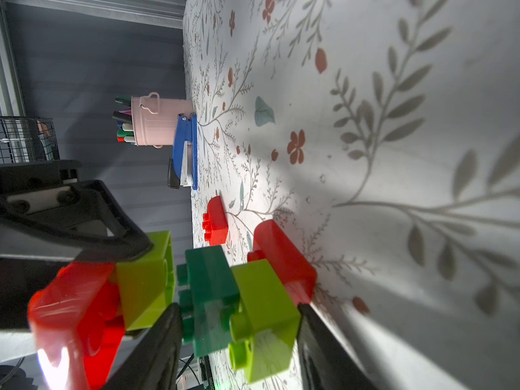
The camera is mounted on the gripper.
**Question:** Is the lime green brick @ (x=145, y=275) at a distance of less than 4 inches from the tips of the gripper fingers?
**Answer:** Yes

